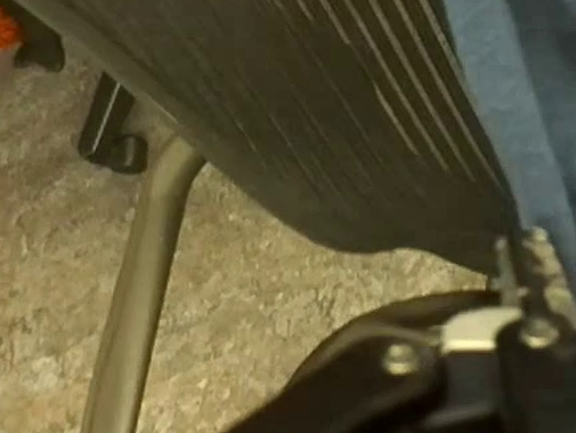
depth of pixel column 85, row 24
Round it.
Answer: 0.4 m
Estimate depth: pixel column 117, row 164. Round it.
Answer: 1.4 m
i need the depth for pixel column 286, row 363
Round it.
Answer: 1.2 m
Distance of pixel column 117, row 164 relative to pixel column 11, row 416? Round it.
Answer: 0.4 m
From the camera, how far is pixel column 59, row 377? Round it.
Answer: 1.4 m
